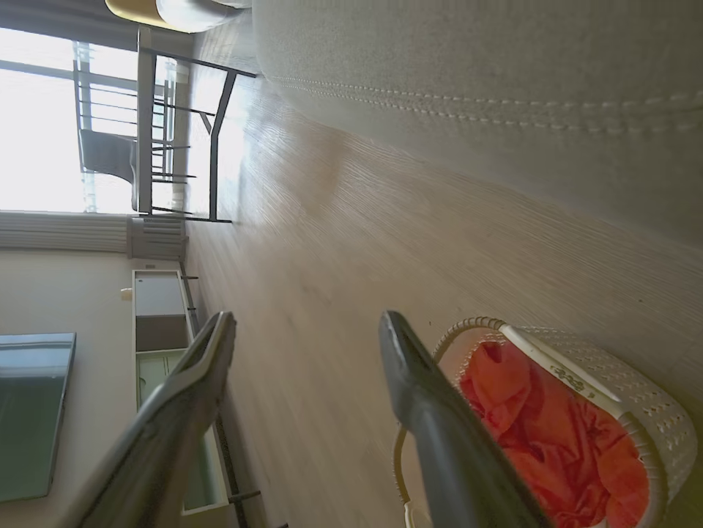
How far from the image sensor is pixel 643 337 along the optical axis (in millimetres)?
394

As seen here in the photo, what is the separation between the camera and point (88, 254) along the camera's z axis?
315.8 cm

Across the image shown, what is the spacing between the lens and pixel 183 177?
8.928ft

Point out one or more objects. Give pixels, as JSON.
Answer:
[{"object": "bright window", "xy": [12, 117]}]

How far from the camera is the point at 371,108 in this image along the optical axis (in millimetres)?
249

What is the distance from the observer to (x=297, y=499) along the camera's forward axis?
1.148 meters

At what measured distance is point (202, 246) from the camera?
246.3 cm

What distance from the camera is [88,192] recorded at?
3.062 m

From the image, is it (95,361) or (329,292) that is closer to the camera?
(329,292)

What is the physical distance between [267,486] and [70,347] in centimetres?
187.8

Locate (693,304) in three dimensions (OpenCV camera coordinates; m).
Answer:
(0.310, 0.037, 0.360)

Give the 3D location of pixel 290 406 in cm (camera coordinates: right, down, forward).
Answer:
(-20.4, 47.4, 118.5)

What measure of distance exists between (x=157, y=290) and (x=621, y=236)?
2.458 meters

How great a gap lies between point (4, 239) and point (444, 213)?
401.0cm

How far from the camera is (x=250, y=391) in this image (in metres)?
1.565

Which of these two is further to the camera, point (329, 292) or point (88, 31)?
point (88, 31)

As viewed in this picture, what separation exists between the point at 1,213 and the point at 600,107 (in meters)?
4.133
